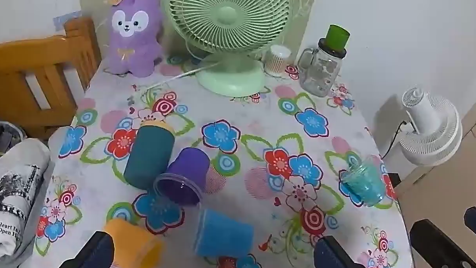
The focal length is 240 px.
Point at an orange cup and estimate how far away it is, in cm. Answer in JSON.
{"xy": [136, 247], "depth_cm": 27.7}
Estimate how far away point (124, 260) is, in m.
0.28
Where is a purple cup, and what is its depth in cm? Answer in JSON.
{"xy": [182, 184], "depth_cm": 35.8}
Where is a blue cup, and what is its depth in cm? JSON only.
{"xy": [221, 235], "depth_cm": 30.4}
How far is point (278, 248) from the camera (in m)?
0.36
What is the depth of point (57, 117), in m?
0.73
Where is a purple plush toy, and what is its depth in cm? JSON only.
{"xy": [134, 48], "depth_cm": 49.7}
